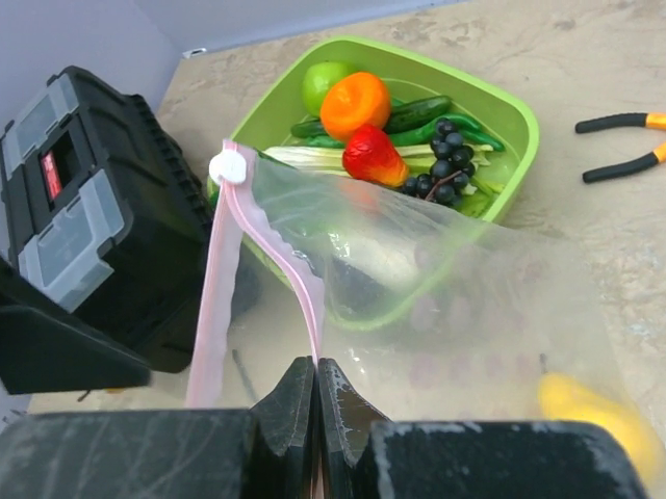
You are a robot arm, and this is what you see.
> Estimate the camera's range to the spot at <380, 57>.
~55.0 centimetres
> Not the pixel distance, the real one: how far is the spot at <61, 372> from the spot at <303, 119>?
~50.0 centimetres
> What's the range from the camera to the spot at <33, 102>?
~62.9 centimetres
> Camera-to-spot at <303, 119> range?
~64.2 centimetres
> What's the distance from my viewpoint to the spot at <577, 108>?
~48.0 centimetres
> Is the spot at <358, 145> or is the spot at <16, 53> the farther one from the camera?
The spot at <16, 53>
> Let me know the depth of the spot at <61, 372>.
~21.6 centimetres
> How distant is the spot at <577, 108> from the spot at <358, 145>?
~23.4 centimetres
